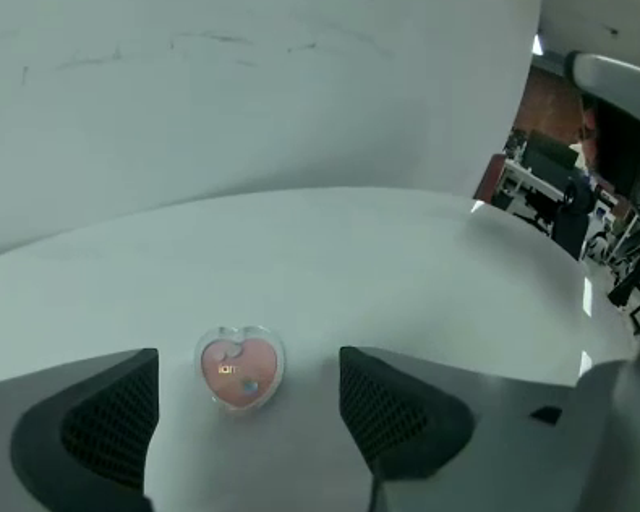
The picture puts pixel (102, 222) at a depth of 192mm.
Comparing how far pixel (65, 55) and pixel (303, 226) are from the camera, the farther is pixel (303, 226).
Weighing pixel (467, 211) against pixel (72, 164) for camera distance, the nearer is pixel (72, 164).
